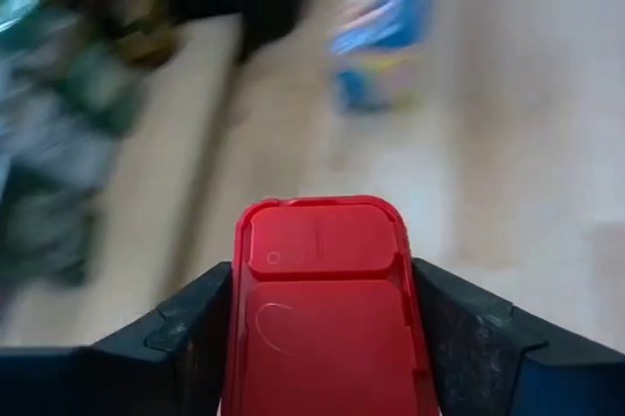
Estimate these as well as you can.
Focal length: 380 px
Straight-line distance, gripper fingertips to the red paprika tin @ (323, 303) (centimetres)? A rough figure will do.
2 cm from the fingertips.
